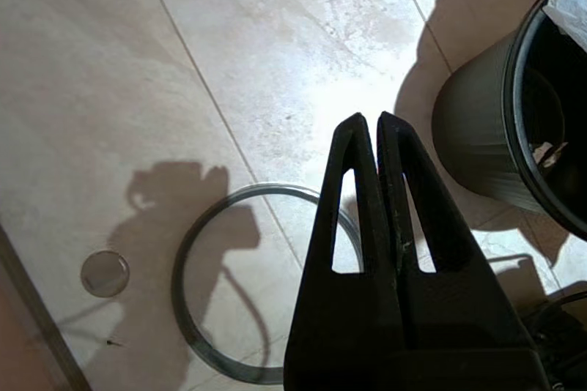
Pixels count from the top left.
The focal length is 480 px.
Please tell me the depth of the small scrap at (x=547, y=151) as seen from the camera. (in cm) Approximately 64.8 centimetres.
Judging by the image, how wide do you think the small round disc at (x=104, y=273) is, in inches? 2.4 inches or so.
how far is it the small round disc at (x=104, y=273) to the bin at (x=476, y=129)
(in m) Around 0.484 metres.
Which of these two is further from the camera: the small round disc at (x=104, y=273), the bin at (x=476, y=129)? The small round disc is farther.
